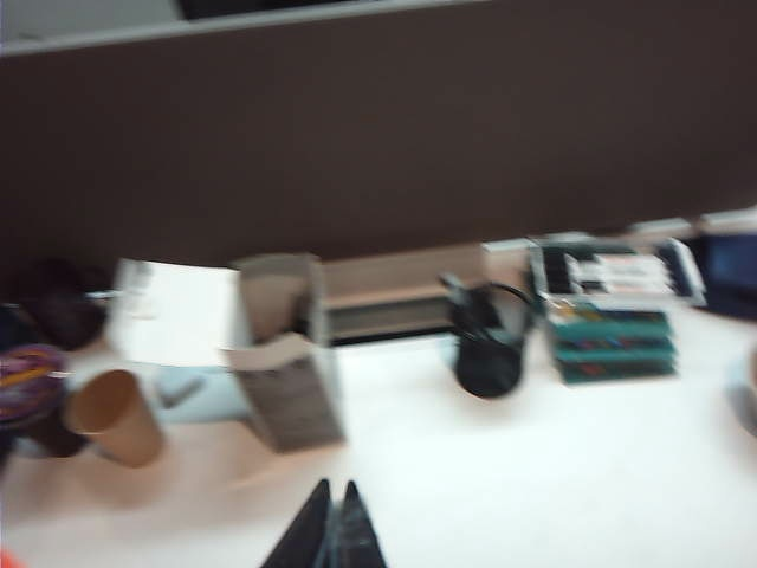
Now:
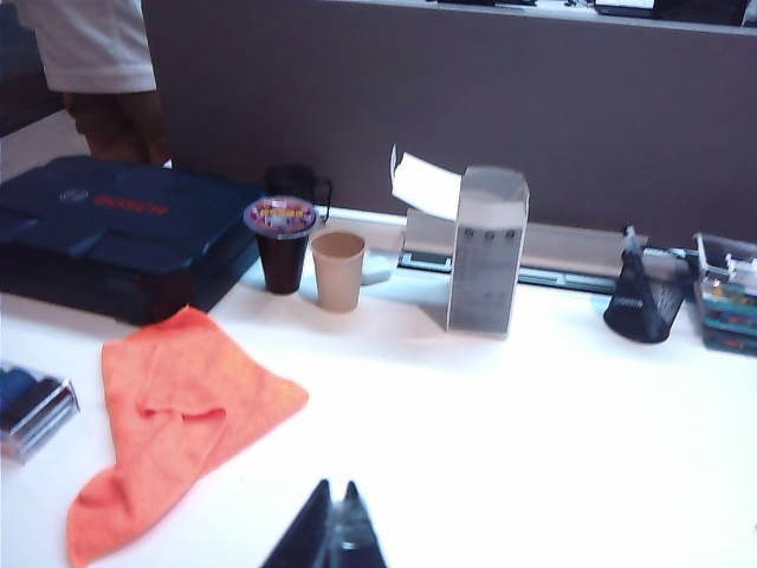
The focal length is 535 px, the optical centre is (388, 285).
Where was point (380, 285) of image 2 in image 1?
[190, 401]
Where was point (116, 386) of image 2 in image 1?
out of view
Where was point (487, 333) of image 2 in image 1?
[324, 443]
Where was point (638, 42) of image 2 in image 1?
[406, 42]
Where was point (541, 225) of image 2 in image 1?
[370, 257]
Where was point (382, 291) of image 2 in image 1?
[194, 411]
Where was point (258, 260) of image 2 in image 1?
hidden
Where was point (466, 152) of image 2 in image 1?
[254, 202]
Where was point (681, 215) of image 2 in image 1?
[518, 210]
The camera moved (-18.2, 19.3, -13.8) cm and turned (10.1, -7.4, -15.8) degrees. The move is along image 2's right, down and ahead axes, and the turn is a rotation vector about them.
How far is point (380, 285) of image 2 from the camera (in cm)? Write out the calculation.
Match in image 1: (190, 401)
Lens distortion: small
Without the rotation = (190, 401) rotated by (-10.1, 7.4, 15.8) degrees = (221, 446)
Disparity in y = 446 - 285 = 161 px
Pixels from centre = 446 - 285 = 161 px
Depth = (focal length * move down - pixels from centre * move ahead) / disparity = (535 * 19.3 - 161 * (-13.8)) / 161 = (10325.5 - (-2221.8)) / 161 = 12547.3 / 161 = 77.9 cm
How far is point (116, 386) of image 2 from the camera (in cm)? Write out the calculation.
Match in image 1: out of view, so can't triangulate
Depth by eye: about 58.2 cm
